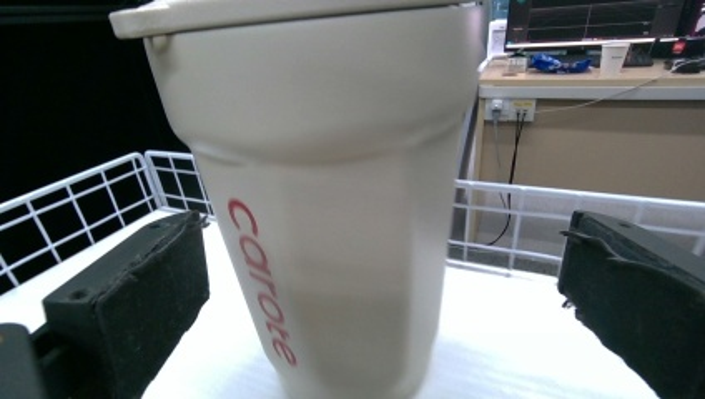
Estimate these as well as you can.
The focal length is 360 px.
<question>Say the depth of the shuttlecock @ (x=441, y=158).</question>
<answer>Not in the image</answer>
<question>How far does the camera sit from the surface at (x=621, y=185)?</question>
<answer>Approx. 1.32 m</answer>
<question>Looking at this photo, what's the depth of the tumbler @ (x=333, y=206)?</question>
<answer>Approx. 0.09 m</answer>
<question>From where the camera sits, does the surface at (x=245, y=330) lie nearer than the wooden desk @ (x=584, y=125)? (yes/no)</question>
<answer>Yes</answer>
<question>Estimate the distance between the camera and the surface at (x=345, y=293).</question>
<answer>Approx. 0.11 m</answer>
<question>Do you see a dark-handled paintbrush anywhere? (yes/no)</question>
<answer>No</answer>
